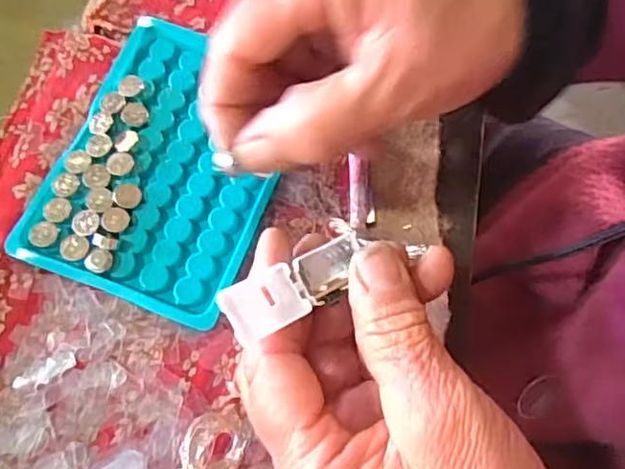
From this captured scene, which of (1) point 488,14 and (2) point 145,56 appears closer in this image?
(1) point 488,14

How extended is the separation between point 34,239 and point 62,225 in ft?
0.04

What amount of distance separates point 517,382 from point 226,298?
20.1 cm

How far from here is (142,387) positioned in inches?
9.80

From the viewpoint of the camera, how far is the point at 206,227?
272 millimetres

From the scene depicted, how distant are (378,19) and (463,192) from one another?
12.6 centimetres

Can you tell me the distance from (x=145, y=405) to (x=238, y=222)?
84mm

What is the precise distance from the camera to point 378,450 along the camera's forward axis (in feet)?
0.62

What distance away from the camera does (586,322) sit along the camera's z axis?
0.30m

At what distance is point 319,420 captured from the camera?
0.19m

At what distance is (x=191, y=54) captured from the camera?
0.30 metres

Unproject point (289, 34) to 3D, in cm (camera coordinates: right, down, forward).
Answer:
(-0.8, -6.6, 20.5)

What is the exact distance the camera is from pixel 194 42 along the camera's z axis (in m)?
0.30

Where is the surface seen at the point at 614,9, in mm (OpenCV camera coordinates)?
(107, -79, 217)

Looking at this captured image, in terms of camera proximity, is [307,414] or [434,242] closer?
[307,414]

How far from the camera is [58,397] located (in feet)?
0.81

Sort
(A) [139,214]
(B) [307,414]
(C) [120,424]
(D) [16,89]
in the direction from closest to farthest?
1. (B) [307,414]
2. (C) [120,424]
3. (A) [139,214]
4. (D) [16,89]

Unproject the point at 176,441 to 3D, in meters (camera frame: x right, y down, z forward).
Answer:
(-0.052, 0.080, 0.240)

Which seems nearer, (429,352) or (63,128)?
(429,352)

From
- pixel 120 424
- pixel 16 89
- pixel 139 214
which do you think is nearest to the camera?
pixel 120 424

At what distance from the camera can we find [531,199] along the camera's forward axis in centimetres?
39.6

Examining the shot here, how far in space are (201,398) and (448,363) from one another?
4.20 inches

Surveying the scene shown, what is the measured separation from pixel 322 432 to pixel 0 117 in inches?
8.47
